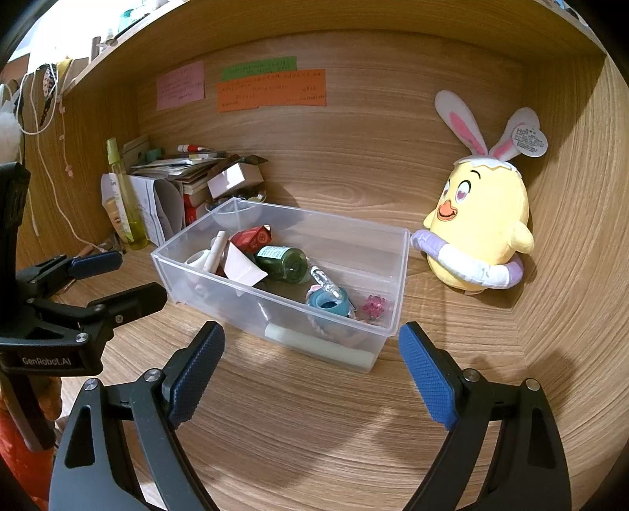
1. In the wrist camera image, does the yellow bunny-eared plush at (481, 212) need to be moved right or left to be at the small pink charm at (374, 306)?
Left.
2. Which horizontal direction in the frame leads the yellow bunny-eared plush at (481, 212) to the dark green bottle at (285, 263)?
Left.
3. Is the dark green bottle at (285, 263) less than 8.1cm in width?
Yes.
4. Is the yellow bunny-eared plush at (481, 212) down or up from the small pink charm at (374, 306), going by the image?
Up.
